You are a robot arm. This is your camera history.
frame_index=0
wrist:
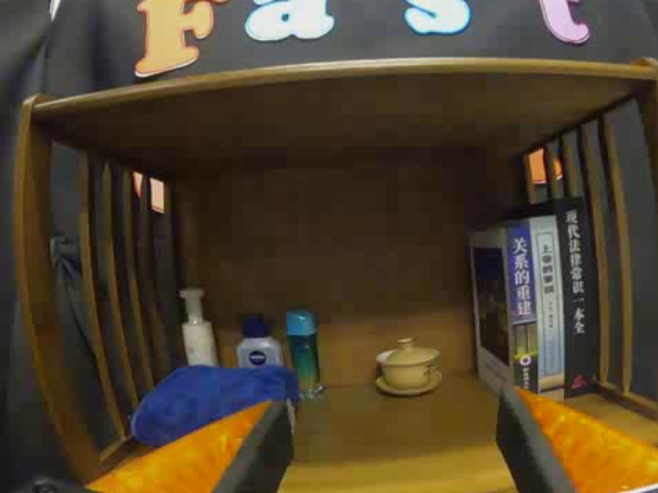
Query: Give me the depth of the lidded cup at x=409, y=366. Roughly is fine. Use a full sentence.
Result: Measured from the camera, the lidded cup at x=409, y=366 is 24 inches away.
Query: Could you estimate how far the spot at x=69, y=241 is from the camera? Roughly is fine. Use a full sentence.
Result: From the lens, the spot at x=69, y=241 is about 48 inches away.
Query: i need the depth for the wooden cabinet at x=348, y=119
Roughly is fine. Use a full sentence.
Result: In camera coordinates, the wooden cabinet at x=348, y=119 has a depth of 18 inches.
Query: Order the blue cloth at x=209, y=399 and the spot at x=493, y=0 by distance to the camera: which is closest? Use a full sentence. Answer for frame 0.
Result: Depth-wise, of the blue cloth at x=209, y=399 and the spot at x=493, y=0, the nearer is the blue cloth at x=209, y=399.
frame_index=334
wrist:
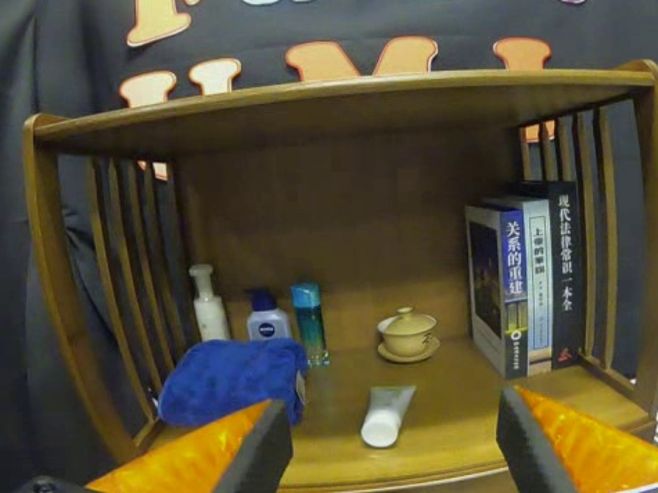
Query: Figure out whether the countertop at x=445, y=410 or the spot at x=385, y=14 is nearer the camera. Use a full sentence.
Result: Checking the spot at x=385, y=14 against the countertop at x=445, y=410, the one with less depth is the countertop at x=445, y=410.
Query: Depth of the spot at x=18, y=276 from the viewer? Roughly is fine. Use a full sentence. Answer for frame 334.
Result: The spot at x=18, y=276 appears at a camera distance of 41 inches.
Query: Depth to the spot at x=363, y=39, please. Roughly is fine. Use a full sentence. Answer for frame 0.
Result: Along the camera's viewing axis, the spot at x=363, y=39 is 47 inches out.
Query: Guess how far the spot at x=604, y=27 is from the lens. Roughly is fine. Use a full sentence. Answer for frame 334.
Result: The spot at x=604, y=27 has a depth from the camera of 43 inches.
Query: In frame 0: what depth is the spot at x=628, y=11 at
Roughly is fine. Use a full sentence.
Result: The z-distance from the camera to the spot at x=628, y=11 is 47 inches.
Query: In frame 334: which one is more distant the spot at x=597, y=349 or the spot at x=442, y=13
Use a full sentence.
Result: Between the spot at x=442, y=13 and the spot at x=597, y=349, the one that lies farther from the camera is the spot at x=442, y=13.
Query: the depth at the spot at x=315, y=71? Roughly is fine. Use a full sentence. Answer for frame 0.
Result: Seen from the camera, the spot at x=315, y=71 lies at a depth of 13 inches.
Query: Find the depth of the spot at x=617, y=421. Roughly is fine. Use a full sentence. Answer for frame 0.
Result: The spot at x=617, y=421 appears at a camera distance of 16 inches.
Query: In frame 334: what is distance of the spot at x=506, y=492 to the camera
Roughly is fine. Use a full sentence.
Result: Measured from the camera, the spot at x=506, y=492 is 15 inches away.
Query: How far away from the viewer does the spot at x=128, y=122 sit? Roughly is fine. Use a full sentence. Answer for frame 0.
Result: Relative to the camera, the spot at x=128, y=122 sits at a depth of 16 inches.
